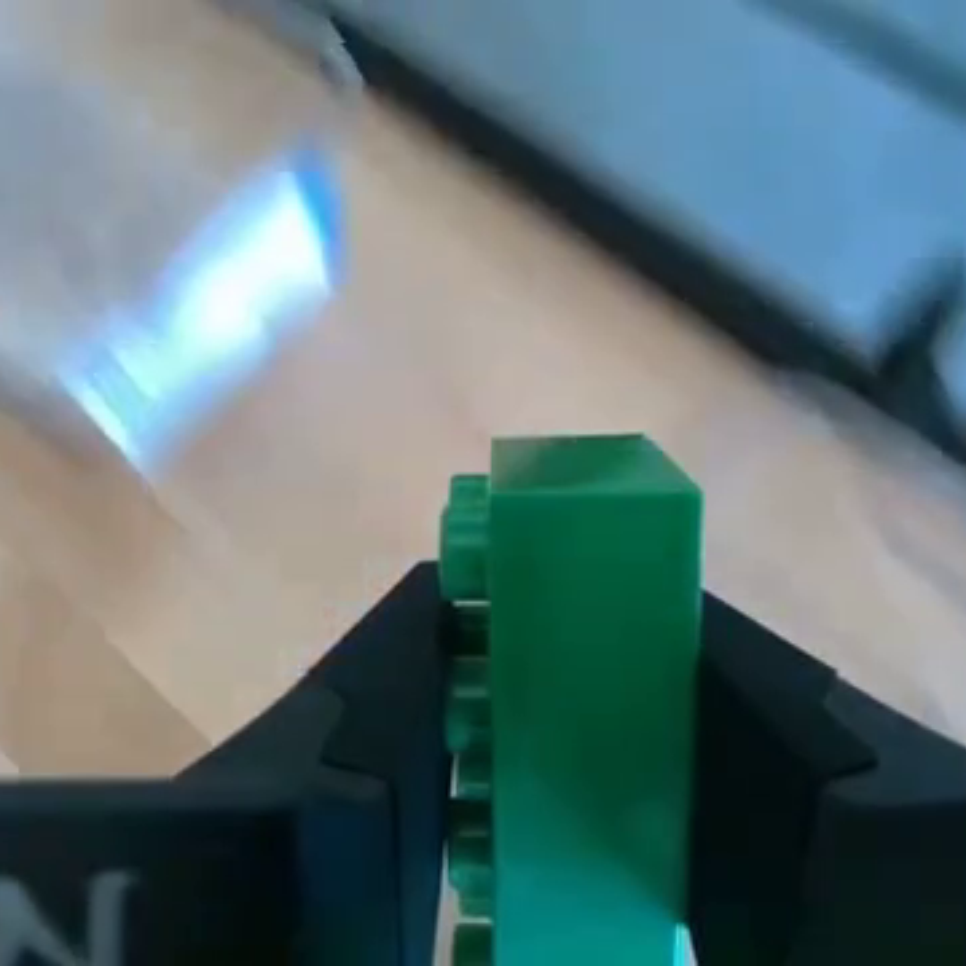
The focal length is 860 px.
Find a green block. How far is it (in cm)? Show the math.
Position in the image: (588, 548)
Endpoints: (492, 701), (693, 701)
Size in the image = 693 - 492 = 201 px
Physical size ≈ 1.8 cm
Distance from the camera = focal length * physical size / size in the image = 860 * 1.8 / 201 = 7.7 cm
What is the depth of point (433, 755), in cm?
7.7
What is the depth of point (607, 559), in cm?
7.5
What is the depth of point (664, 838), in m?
0.078
